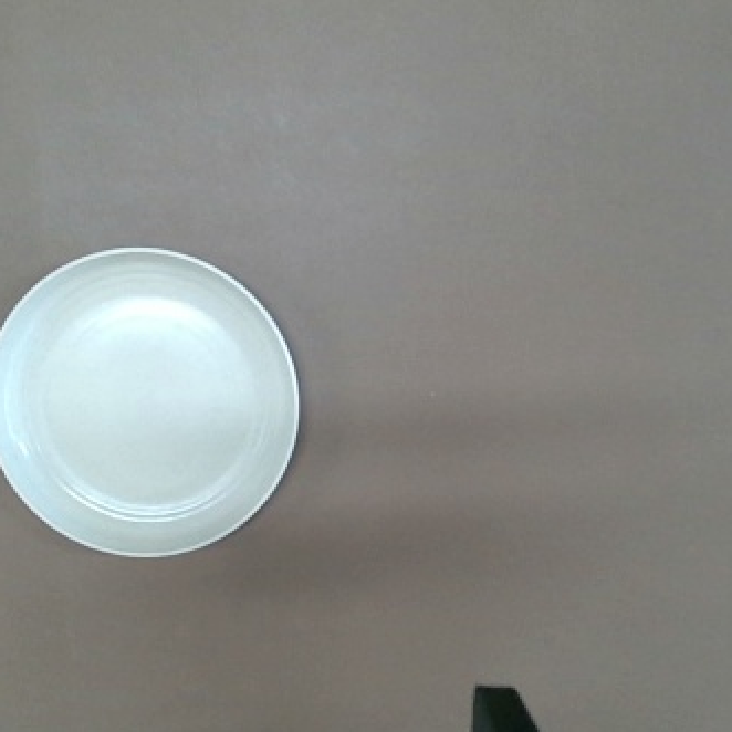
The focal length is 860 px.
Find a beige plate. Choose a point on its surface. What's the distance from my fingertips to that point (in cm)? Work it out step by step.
Where the fingertips would meet: pixel (227, 704), depth ≈ 16.4 cm
Beige plate: pixel (144, 401), depth ≈ 55.8 cm
Forward = object depth - fingertip depth = 55.8 - 16.4 = 39.4 cm
Right of the fingertips ≈ -8.0 cm
Down from the fingertips ≈ -5.4 cm
Total distance = √(forward² + right² + down²) = √(39.4² + (-8.0)² + (-5.4)²) = 40.6 cm
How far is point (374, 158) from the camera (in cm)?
53.7
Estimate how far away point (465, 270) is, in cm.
54.6
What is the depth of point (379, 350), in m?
0.554
